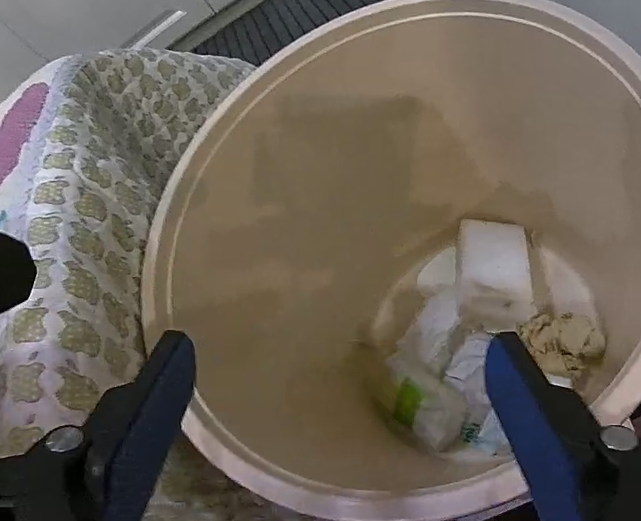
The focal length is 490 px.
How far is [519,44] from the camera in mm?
230

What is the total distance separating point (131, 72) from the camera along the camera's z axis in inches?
14.44

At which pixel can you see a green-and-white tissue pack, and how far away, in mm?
(420,404), 368 mm

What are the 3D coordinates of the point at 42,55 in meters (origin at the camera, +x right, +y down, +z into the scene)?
(-0.789, -0.554, 1.127)

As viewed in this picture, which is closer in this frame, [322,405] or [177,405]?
[177,405]

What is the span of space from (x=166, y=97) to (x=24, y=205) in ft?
0.68

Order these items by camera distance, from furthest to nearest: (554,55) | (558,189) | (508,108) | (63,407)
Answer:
(558,189), (508,108), (554,55), (63,407)

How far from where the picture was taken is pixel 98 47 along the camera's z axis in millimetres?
1179

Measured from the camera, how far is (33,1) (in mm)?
992

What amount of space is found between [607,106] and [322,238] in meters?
0.22

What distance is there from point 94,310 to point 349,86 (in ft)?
0.67

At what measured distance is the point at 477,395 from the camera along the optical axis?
0.36 meters

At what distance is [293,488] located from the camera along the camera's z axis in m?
0.16

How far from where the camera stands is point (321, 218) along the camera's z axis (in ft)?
1.16

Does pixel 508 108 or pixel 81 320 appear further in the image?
pixel 508 108

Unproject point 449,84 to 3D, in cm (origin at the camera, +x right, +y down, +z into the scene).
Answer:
(8.2, -11.1, 28.9)

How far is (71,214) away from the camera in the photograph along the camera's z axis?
218mm

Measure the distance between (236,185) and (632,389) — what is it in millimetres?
243

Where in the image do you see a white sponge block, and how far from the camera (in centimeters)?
[493, 265], 37.7 centimeters
